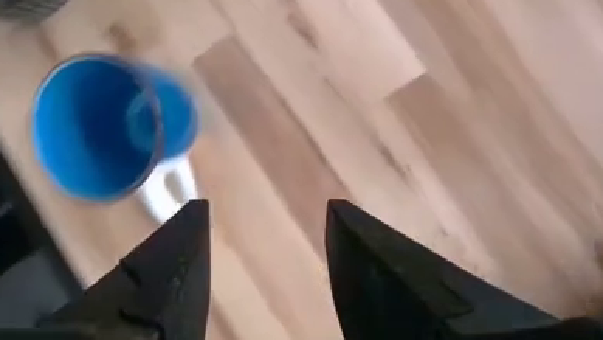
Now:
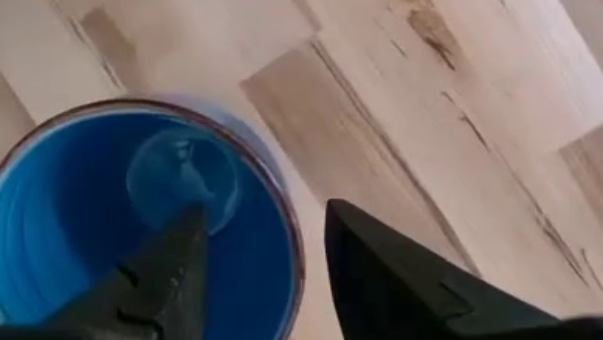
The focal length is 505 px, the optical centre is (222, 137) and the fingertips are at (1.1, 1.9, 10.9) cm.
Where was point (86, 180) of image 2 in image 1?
[97, 109]
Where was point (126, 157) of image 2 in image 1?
[121, 106]
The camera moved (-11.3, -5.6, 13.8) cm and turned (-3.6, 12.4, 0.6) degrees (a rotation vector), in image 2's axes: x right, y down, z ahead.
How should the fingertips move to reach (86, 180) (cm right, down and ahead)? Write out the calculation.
Same point in image 1: (97, 109)
Lens distortion: small
Without the rotation = (97, 109) rotated by (3.6, -12.4, -0.6) degrees = (-29, 75)
Parallax in x = -29 - 86 = -115 px
Pixels from centre = -29 - 222 = -251 px
Depth = (focal length * move right - pixels from centre * move ahead) / parallax = (505 * (-11.3) - (-251) * 13.8) / (-115) = (-5706.5 - (-3463.8)) / (-115) = -2242.7 / (-115) = 19.5 cm
Right of the camera = (x - centre x) * depth / focal length = (86 - 222) * 19.5 / 505 = -5.3 cm
Down from the camera = (y - centre y) * depth / focal length = (180 - 137) * 19.5 / 505 = 1.7 cm
From the fingertips = (right, down, depth) - fingertips = (-5.3, 1.7, 19.5) - (1.1, 1.9, 10.9) = (-6.4, -0.2, 8.6) cm
Between the fingers? no
